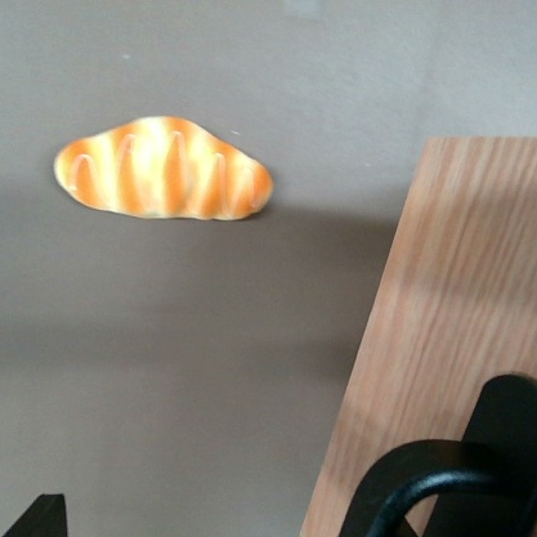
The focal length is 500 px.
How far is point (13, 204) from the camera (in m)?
0.329
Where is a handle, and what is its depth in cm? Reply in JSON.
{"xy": [417, 495], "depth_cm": 12.2}
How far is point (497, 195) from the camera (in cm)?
14.8
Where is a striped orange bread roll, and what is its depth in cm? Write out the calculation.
Pixel: (164, 169)
Endpoints: (53, 165), (267, 169)
Size in the image = √((267 − 53)² + (169 − 165)²) = 214 px
True size ≈ 13.4 cm
Depth = focal length × true size / size in the image = 500 × 13.4 / 214 = 31.3 cm
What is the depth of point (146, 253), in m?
0.353
